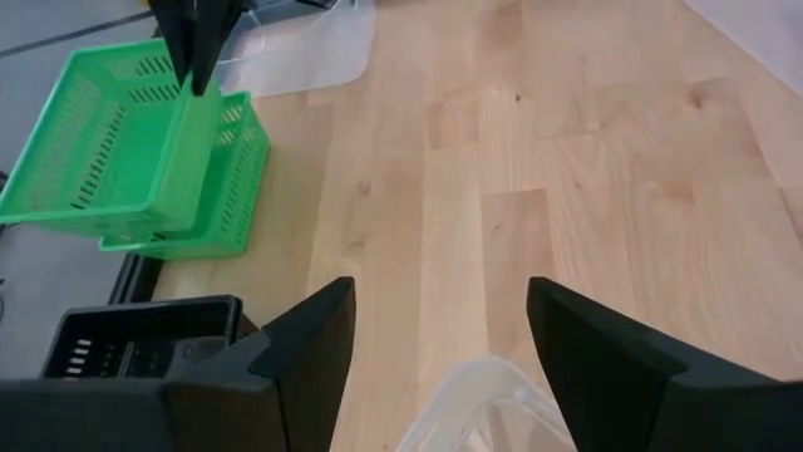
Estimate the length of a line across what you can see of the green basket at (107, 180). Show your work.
True size ≈ 16.0 cm
Opposite edges: (91, 235), (138, 42)
Apparent size = √((138 − 91)² + (235 − 42)²) = 199 px
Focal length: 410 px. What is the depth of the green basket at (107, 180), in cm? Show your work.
Distance = focal length × true size ÷ apparent size = 410 × 16.0 ÷ 199 = 33.0 cm
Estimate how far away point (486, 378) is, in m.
0.255
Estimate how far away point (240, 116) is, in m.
0.350
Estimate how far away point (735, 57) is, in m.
0.304
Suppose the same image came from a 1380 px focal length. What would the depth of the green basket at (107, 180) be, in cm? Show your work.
Distance = focal length × true size ÷ apparent size = 1380 × 16.0 ÷ 199 = 111.0 cm
